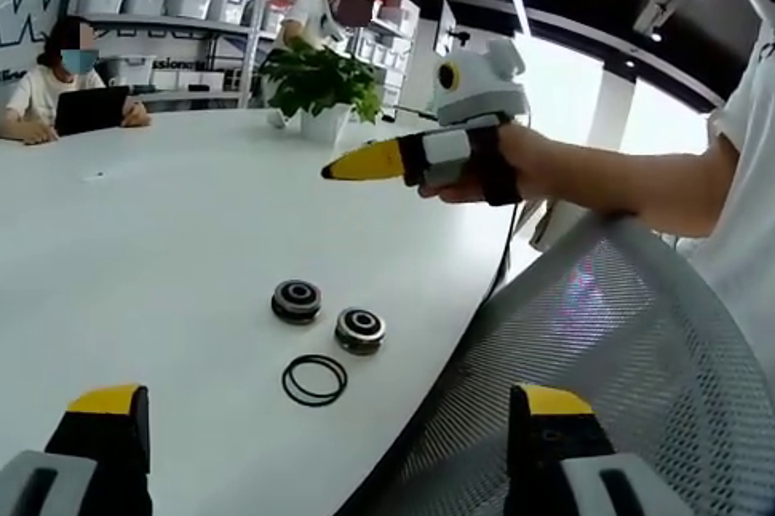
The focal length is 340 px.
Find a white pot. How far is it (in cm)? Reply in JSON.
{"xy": [321, 128], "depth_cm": 94.5}
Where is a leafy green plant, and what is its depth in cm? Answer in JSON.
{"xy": [313, 79], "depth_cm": 85.7}
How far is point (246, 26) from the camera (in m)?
2.218
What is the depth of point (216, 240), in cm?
37.5
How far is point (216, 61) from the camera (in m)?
2.603
